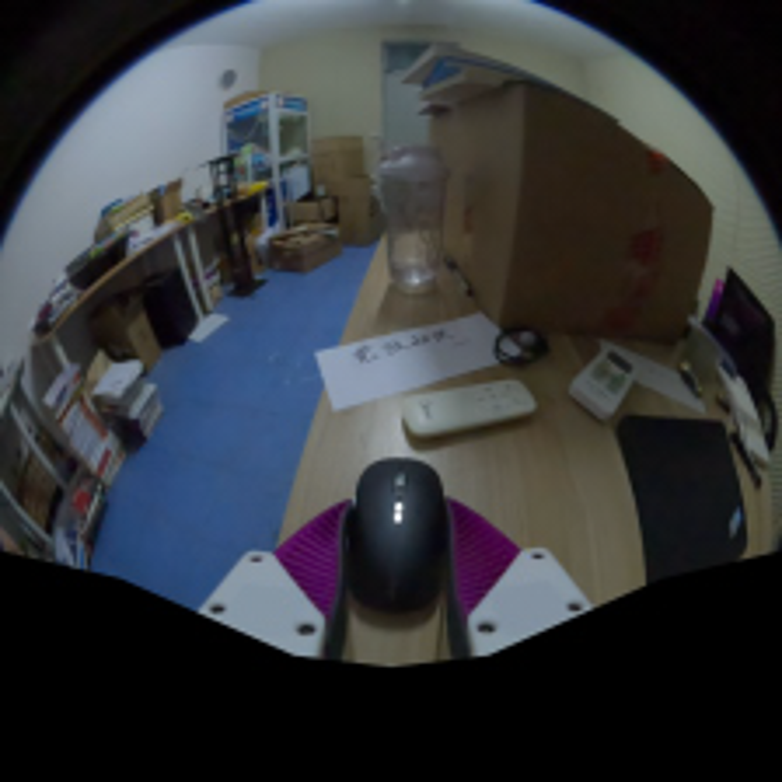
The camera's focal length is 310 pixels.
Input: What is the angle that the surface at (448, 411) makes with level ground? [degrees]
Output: 2°
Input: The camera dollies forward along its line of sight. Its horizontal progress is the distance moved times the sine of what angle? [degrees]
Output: 45°
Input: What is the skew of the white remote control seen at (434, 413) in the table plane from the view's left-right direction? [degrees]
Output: 11°
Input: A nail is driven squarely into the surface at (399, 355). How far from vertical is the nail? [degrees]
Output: 1°
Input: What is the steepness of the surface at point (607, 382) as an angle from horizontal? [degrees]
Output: 1°
